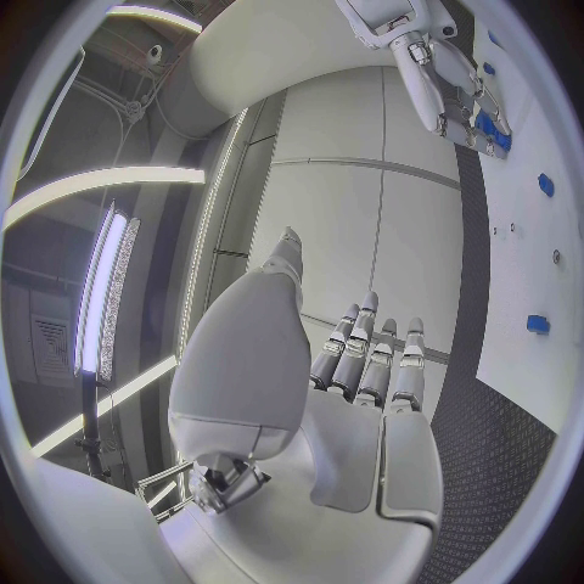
what depth is the surface at x=321, y=264 at
Use a full sentence. From the lens, the surface at x=321, y=264 is about 97.8 centimetres away.
Depth reading at the surface at x=287, y=147? Use a full sentence. The camera is separated from the surface at x=287, y=147 by 117.3 centimetres.
Find the distance between the surface at x=416, y=169 and the camera. Use a full sentence. The distance between the camera and the surface at x=416, y=169 comes out to 71.3 centimetres.
Compared with the surface at x=186, y=217, is the surface at x=347, y=155 farther from the camera? Write 1 for yes and 0 for no. 0
Is it the case that the surface at x=325, y=217 is closer to the camera than the surface at x=389, y=282? Write 1 for yes and 0 for no. 0
